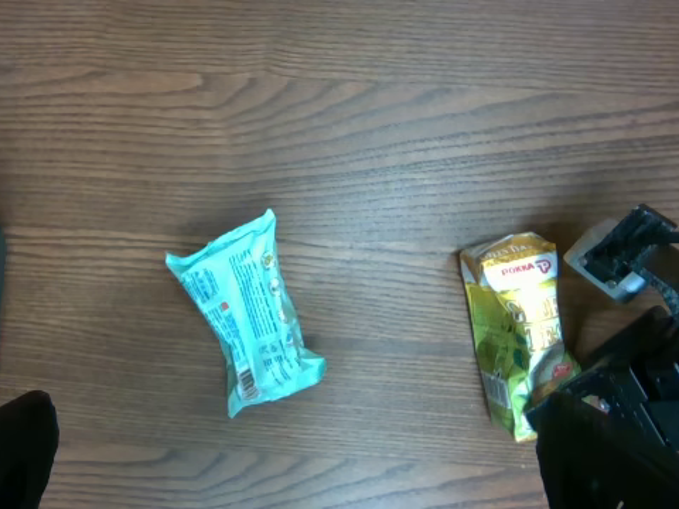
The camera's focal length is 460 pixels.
L/R of the packet located at <228, 276> w.r.t. gripper = left
axial distance tip to the packet located at <228, 276> (cm) = 21
